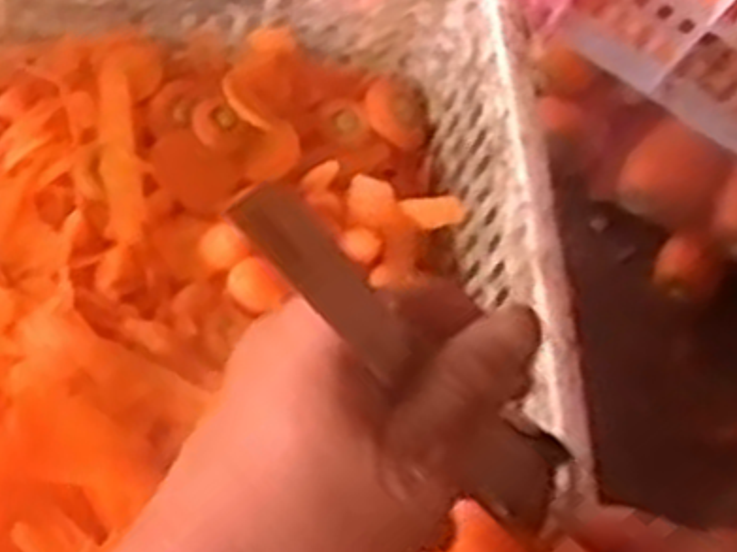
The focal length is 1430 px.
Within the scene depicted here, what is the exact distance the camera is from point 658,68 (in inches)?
37.02

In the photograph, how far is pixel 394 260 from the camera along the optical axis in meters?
0.857

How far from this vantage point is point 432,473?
1.339ft

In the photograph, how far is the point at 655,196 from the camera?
101.1cm

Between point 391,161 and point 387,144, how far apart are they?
0.013 m

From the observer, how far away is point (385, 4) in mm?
861

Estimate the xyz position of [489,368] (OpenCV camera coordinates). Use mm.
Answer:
(35, 27, 437)

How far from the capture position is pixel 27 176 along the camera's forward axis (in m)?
0.848

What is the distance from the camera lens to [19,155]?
85.5 centimetres

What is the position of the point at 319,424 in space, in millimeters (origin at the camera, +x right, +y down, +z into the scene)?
(-14, 41, 401)

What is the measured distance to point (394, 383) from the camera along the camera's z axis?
431 millimetres

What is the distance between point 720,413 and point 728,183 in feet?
0.516

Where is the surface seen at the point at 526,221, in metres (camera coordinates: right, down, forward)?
(0.081, -0.029, 0.766)

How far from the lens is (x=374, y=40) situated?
2.939ft
